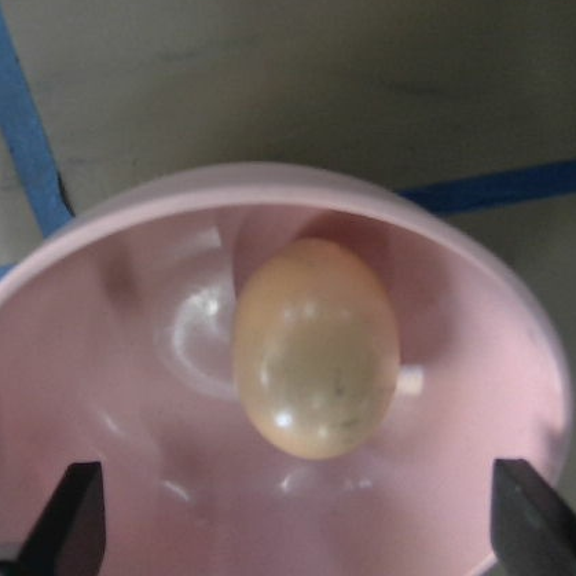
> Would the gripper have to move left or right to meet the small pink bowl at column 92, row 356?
Left
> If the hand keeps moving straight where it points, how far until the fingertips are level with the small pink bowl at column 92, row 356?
Approx. 0.009 metres
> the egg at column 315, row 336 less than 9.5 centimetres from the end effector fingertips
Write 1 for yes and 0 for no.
1
